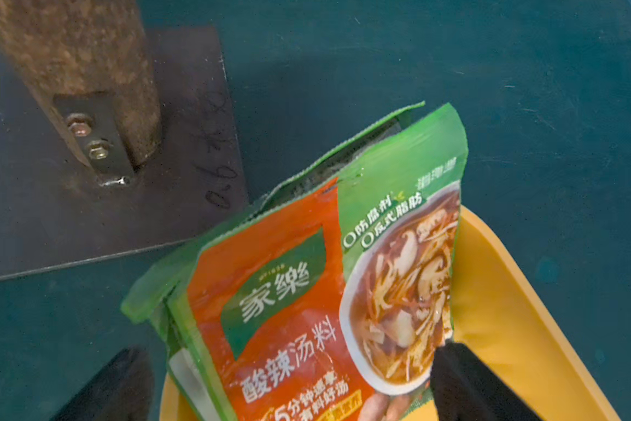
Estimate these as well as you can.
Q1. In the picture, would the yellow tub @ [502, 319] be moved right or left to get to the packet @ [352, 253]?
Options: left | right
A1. left

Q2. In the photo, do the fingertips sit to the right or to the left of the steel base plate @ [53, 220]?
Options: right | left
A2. right

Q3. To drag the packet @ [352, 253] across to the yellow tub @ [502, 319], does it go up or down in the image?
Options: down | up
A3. down

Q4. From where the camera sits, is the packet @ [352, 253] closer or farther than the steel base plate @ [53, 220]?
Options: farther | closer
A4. closer

